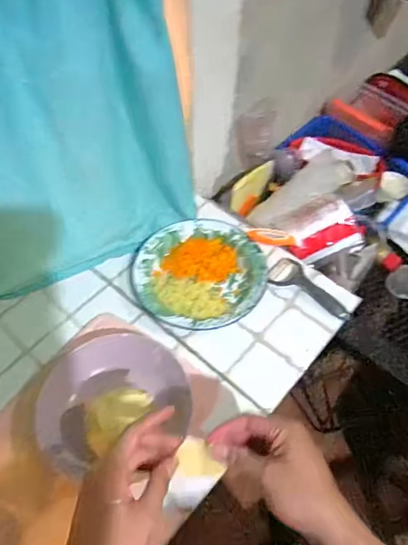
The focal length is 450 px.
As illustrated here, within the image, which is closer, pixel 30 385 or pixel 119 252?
pixel 30 385

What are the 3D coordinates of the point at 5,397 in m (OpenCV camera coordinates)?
(-0.285, 0.180, 0.637)

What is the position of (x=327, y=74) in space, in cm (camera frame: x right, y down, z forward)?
(29.9, -48.0, 108.0)

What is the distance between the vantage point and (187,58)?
64.5 cm

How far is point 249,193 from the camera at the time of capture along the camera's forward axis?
0.894 meters

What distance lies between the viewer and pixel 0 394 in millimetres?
638

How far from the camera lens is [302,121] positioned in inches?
43.43

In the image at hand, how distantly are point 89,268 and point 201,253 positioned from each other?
0.191 m

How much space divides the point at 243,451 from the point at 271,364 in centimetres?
23.5

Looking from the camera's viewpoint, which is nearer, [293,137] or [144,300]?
[144,300]

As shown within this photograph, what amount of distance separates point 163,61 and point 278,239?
1.139 ft

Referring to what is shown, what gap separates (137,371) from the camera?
0.623 m

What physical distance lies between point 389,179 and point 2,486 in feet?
3.053

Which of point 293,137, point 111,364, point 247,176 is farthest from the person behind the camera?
point 293,137

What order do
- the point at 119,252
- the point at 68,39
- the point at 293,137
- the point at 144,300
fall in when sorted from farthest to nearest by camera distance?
the point at 293,137 > the point at 119,252 > the point at 144,300 > the point at 68,39

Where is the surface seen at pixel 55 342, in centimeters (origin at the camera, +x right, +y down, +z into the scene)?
(-22.9, 10.9, 68.7)

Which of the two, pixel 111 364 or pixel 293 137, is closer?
pixel 111 364

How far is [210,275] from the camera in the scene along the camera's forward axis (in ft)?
2.404

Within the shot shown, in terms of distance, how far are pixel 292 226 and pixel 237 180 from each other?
0.453 feet

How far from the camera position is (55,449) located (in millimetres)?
556

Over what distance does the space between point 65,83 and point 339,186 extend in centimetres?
50.6

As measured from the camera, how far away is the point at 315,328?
69.0 cm

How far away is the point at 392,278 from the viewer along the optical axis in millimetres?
949
